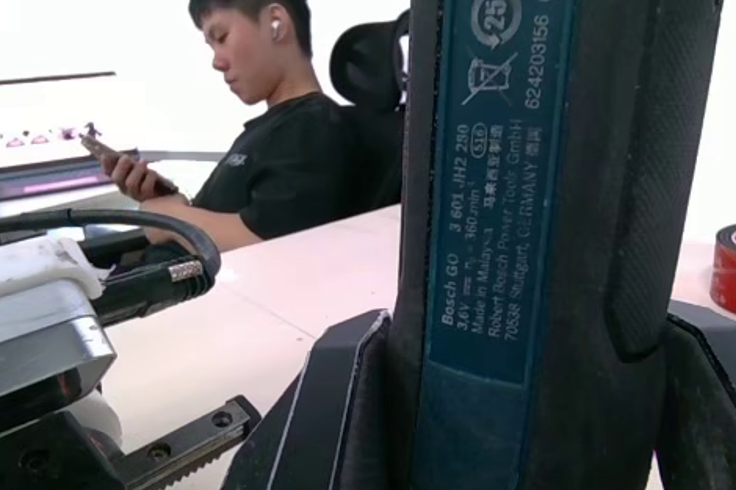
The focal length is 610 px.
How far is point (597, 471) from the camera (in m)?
0.074
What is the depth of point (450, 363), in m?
0.072
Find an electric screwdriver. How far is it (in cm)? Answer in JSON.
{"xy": [562, 44], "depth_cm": 5.9}
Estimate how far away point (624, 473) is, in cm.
7.6
